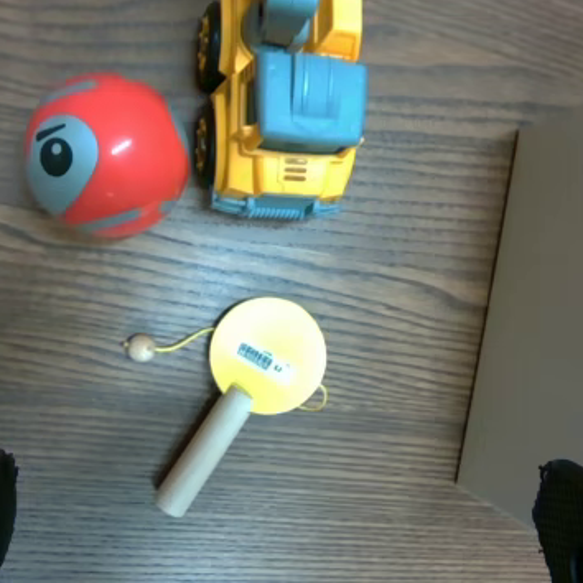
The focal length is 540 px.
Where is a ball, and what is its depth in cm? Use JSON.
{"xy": [106, 147], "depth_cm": 17.2}
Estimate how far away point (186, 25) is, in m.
0.236
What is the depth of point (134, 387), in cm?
23.0
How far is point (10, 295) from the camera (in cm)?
21.6
